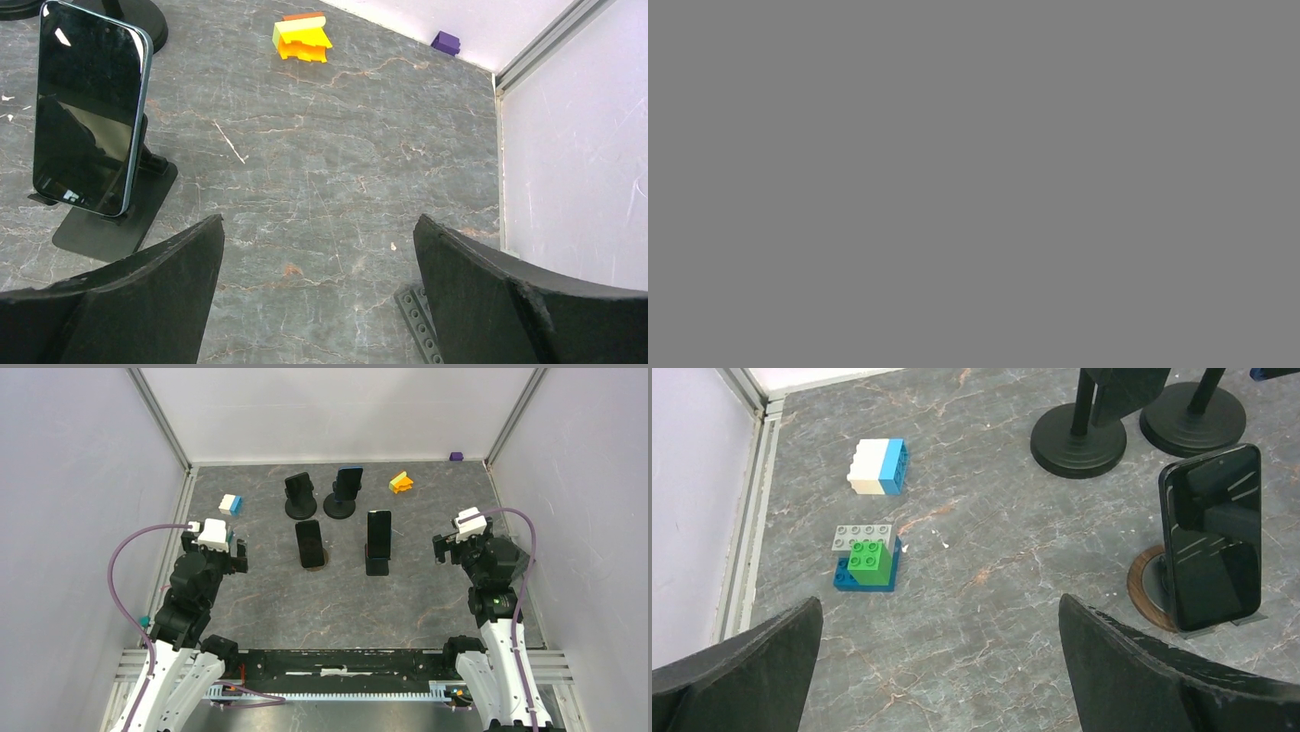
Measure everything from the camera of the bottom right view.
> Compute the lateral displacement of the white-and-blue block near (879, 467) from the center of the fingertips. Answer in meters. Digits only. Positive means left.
0.078
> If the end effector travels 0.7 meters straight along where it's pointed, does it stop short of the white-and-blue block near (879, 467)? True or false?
False
